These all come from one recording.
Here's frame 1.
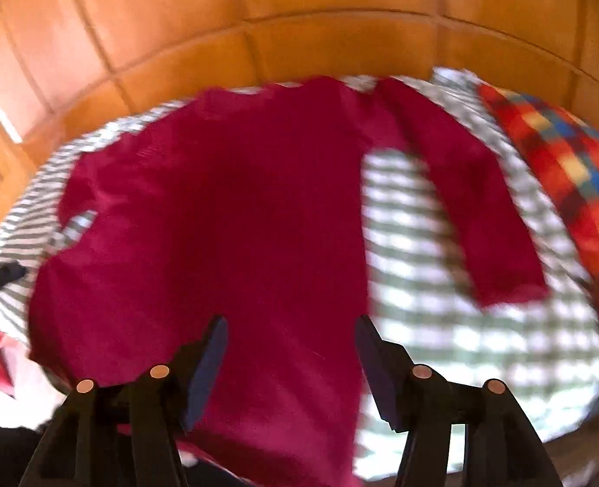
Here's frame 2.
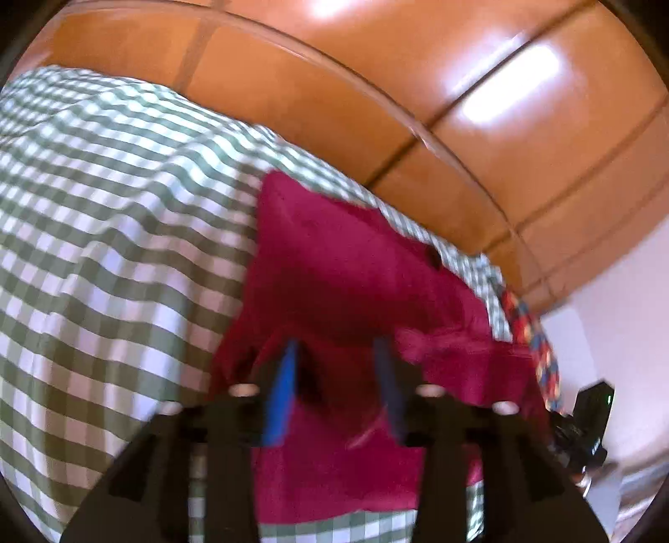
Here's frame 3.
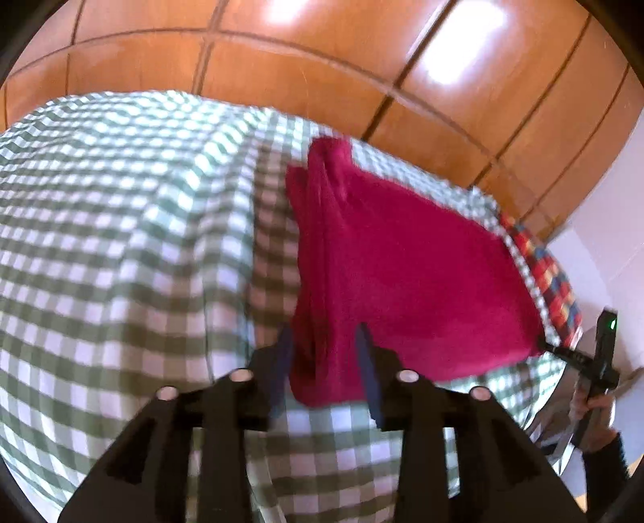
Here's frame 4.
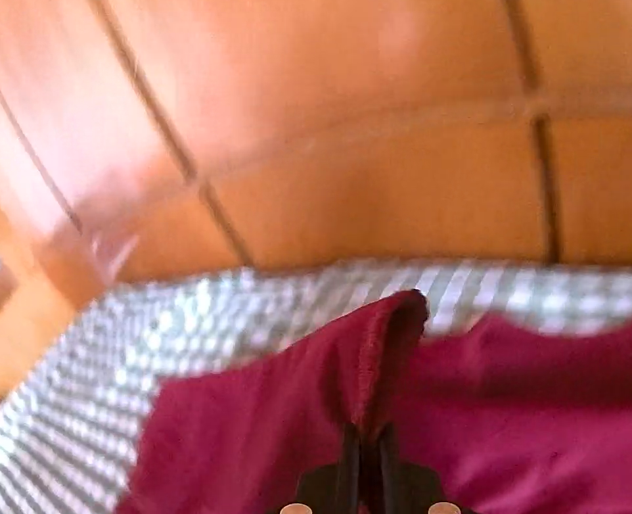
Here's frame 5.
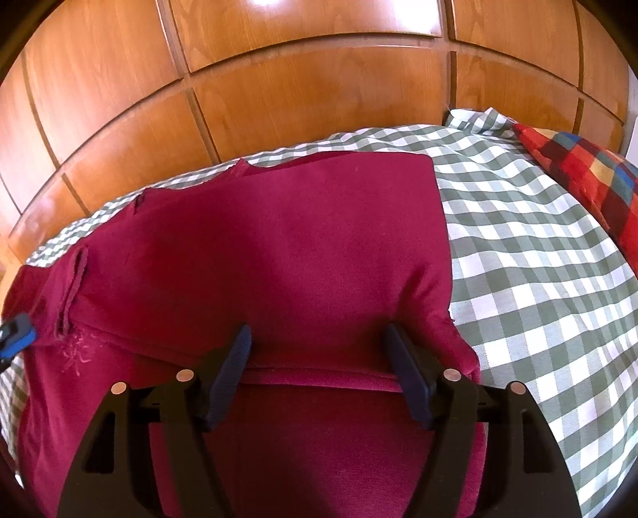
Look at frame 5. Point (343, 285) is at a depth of 12.3 centimetres.
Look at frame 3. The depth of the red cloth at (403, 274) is 20.7 centimetres.
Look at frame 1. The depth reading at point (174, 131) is 38.4 centimetres.
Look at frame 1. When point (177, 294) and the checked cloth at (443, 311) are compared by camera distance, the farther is point (177, 294).
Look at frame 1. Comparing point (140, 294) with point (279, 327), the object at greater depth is point (140, 294).
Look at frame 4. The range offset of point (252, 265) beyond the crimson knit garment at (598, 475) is 41.9 centimetres.
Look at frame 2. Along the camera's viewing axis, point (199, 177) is 21.8 centimetres out.
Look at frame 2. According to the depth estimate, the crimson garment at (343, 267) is 21.2 centimetres from the camera.
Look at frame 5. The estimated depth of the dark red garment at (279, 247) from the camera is 13.4 centimetres.
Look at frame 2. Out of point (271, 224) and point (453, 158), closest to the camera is point (271, 224).
